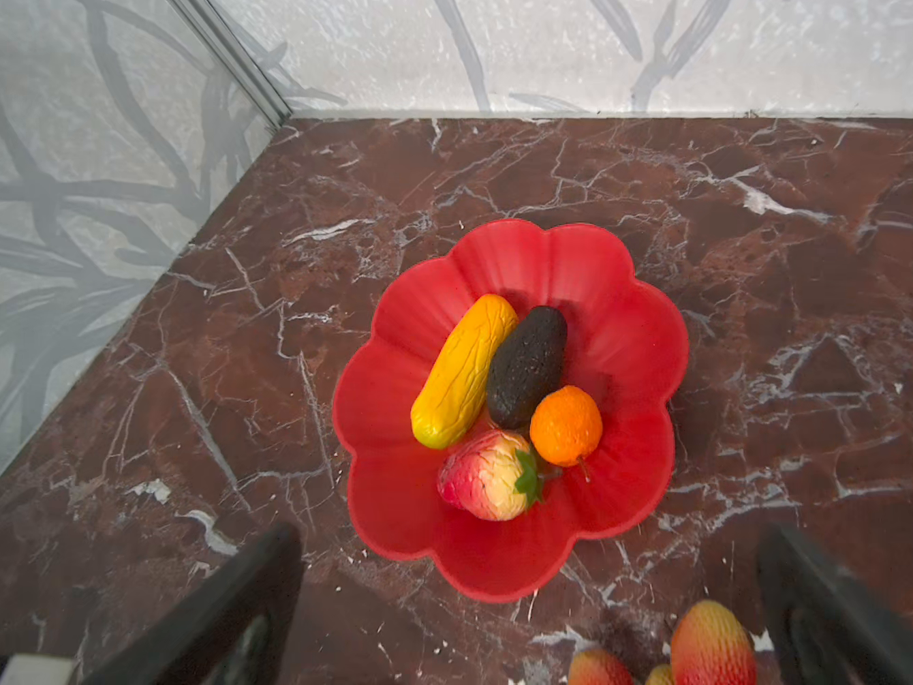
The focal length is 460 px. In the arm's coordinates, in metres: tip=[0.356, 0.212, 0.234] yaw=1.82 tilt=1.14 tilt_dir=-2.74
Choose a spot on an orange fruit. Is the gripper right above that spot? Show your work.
Orange fruit: pixel (565, 431)
Spot straight below the gripper: (642, 611)
Error right in the picture ≈ -0.028 m
Error up in the picture ≈ 0.087 m
Picture right, in the arm's axes = (cos(yaw), sin(yaw)) = (cos(1.82), sin(1.82)) = (-0.247, 0.969)
Picture up, in the arm's axes = (-sin(yaw), cos(yaw)) = (-0.969, -0.247)
Move = error right × picture right + error up × picture up = -0.028 × (-0.247, 0.969) + 0.087 × (-0.969, -0.247) = (-0.077, -0.049) m
Goal = tip + move = (0.356, 0.212) + (-0.077, -0.049) = (0.279, 0.163) m
Distance to move = √((-0.077)² + (-0.049)²) = 0.091 m
Lined up (within 0.02 m)? 0.091 ≥ 0.02, so no
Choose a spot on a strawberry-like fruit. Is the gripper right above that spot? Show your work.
Strawberry-like fruit: pixel (711, 641)
Spot straight below the gripper: (642, 611)
Error right in the picture ≈ 0.035 m
Error up in the picture ≈ -0.014 m
Picture right, in the arm's axes = (cos(yaw), sin(yaw)) = (cos(1.82), sin(1.82)) = (-0.247, 0.969)
Picture up, in the arm's axes = (-sin(yaw), cos(yaw)) = (-0.969, -0.247)
Move = error right × picture right + error up × picture up = 0.035 × (-0.247, 0.969) + (-0.014) × (-0.969, -0.247) = (0.005, 0.037) m
Goal = tip + move = (0.356, 0.212) + (0.005, 0.037) = (0.361, 0.249) m
Distance to move = √(0.005² + 0.037²) = 0.037 m
Lined up (within 0.02 m)? 0.037 ≥ 0.02, so no
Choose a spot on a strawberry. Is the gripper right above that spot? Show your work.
Strawberry: pixel (488, 482)
Spot straight below the gripper: (642, 611)
Error right in the picture ≈ -0.076 m
Error up in the picture ≈ 0.061 m
Picture right, in the arm's axes = (cos(yaw), sin(yaw)) = (cos(1.82), sin(1.82)) = (-0.247, 0.969)
Picture up, in the arm's axes = (-sin(yaw), cos(yaw)) = (-0.969, -0.247)
Move = error right × picture right + error up × picture up = -0.076 × (-0.247, 0.969) + 0.061 × (-0.969, -0.247) = (-0.040, -0.089) m
Goal = tip + move = (0.356, 0.212) + (-0.040, -0.089) = (0.316, 0.123) m
Distance to move = √((-0.040)² + (-0.089)²) = 0.098 m
Lined up (within 0.02 m)? 0.098 ≥ 0.02, so no
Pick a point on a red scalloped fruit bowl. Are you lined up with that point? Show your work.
Red scalloped fruit bowl: pixel (565, 268)
Spot straight below the gripper: (642, 611)
Error right in the picture ≈ -0.023 m
Error up in the picture ≈ 0.216 m
Picture right, in the arm's axes = (cos(yaw), sin(yaw)) = (cos(1.82), sin(1.82)) = (-0.247, 0.969)
Picture up, in the arm's axes = (-sin(yaw), cos(yaw)) = (-0.969, -0.247)
Move = error right × picture right + error up × picture up = -0.023 × (-0.247, 0.969) + 0.216 × (-0.969, -0.247) = (-0.204, -0.076) m
Goal = tip + move = (0.356, 0.212) + (-0.204, -0.076) = (0.152, 0.136) m
Distance to move = √((-0.204)² + (-0.076)²) = 0.218 m
Lined up (within 0.02 m)? 0.218 ≥ 0.02, so no
